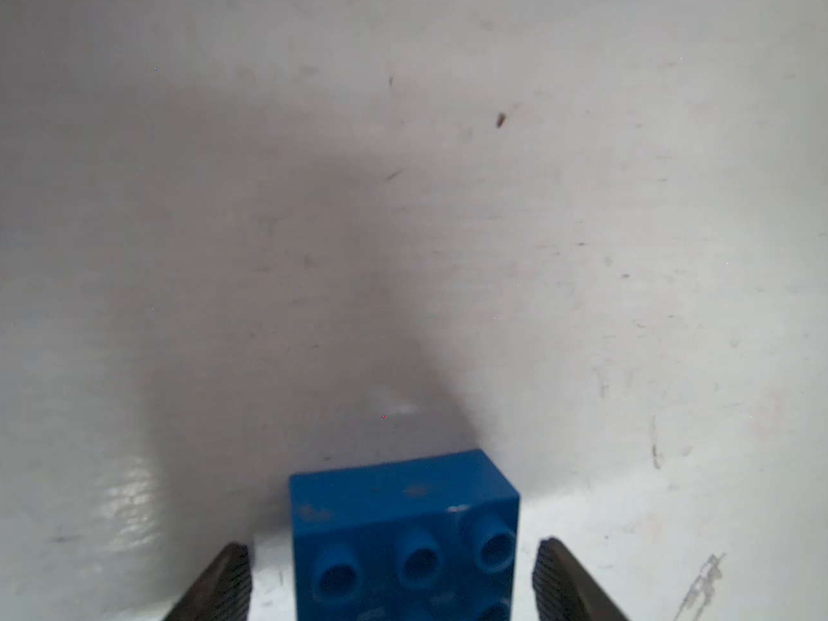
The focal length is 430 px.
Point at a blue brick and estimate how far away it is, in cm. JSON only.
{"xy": [405, 533], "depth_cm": 8.3}
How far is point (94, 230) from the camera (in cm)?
7.7
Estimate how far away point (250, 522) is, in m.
0.098
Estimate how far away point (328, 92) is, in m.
0.082
